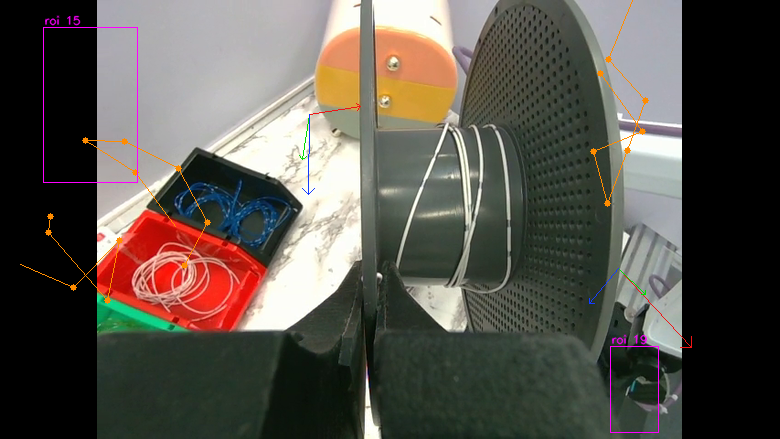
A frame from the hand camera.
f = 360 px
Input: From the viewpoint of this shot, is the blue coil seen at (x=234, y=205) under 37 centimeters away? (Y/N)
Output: N
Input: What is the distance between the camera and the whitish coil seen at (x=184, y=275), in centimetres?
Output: 53.6 centimeters
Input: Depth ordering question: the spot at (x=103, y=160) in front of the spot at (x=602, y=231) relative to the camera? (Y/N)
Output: N
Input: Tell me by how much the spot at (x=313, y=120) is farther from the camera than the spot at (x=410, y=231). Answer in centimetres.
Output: 56.6 centimeters
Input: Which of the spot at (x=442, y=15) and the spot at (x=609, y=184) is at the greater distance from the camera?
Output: the spot at (x=442, y=15)
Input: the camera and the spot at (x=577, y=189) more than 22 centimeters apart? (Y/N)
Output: N
